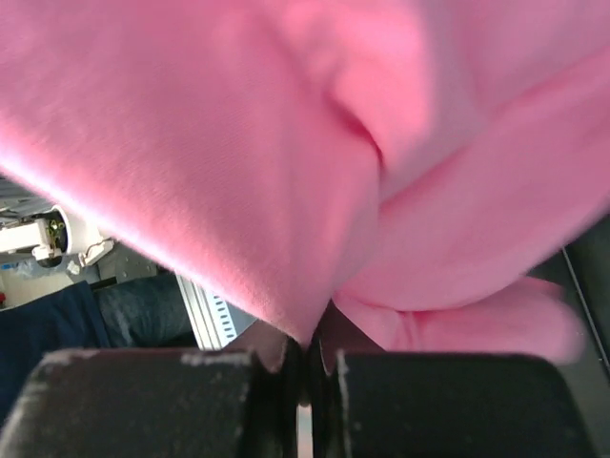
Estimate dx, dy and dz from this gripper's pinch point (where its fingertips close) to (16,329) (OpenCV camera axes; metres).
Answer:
(-0.494, 0.144, 0.477)

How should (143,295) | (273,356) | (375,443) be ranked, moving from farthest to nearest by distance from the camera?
(143,295) > (273,356) > (375,443)

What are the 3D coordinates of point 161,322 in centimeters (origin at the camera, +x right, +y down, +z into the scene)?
(-29.3, 17.9, 74.0)

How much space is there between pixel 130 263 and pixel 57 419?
0.87m

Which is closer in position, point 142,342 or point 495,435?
point 495,435

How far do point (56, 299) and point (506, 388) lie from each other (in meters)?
0.83

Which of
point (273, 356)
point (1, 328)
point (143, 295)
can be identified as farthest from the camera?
point (143, 295)

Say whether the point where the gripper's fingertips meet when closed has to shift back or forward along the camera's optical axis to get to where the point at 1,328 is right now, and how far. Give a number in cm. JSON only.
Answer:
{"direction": "forward", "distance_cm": 47.0}

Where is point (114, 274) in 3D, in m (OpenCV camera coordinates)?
(-0.440, 0.093, 0.842)

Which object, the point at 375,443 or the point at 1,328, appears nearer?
the point at 375,443

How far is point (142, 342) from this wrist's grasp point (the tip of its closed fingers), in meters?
0.67

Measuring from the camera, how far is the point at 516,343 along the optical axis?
0.785 ft

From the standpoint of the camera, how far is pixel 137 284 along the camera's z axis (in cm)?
76.3

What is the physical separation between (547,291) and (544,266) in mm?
21

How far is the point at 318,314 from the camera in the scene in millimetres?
100

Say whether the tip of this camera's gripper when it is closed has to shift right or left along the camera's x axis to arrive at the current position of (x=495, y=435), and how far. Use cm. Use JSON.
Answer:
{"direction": "right", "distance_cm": 1.7}

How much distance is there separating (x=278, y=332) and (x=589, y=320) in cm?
32.5

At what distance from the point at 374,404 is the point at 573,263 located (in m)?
0.35

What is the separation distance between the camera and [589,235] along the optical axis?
297mm

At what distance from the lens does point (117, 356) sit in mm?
34

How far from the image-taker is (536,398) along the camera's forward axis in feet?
0.10

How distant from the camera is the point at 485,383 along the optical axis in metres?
0.03

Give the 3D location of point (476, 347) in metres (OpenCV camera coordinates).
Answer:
(0.102, 0.070, 0.226)

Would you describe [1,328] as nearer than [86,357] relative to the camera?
No

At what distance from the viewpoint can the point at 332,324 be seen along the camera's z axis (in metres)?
0.09

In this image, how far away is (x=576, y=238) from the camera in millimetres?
303
